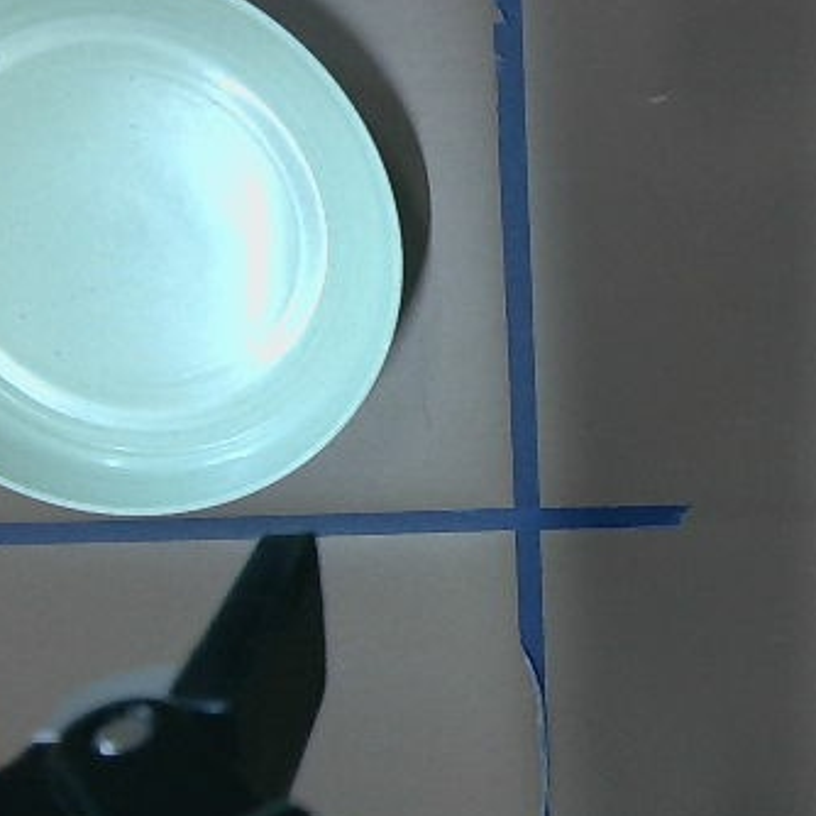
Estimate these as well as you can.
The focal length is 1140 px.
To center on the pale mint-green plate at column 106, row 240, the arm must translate left.
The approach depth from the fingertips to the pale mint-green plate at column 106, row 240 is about 24.5 cm.
